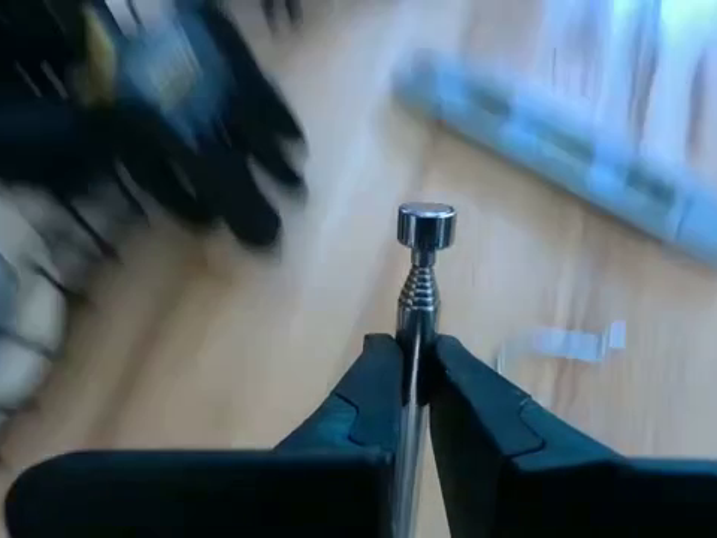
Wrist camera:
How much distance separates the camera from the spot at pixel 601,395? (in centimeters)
25 cm

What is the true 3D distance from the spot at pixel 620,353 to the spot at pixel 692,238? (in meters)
0.08 m

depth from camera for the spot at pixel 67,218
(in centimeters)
28 cm

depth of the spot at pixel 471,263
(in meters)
0.28 m

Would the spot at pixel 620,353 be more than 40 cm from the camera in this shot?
No

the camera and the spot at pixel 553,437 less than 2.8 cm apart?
No

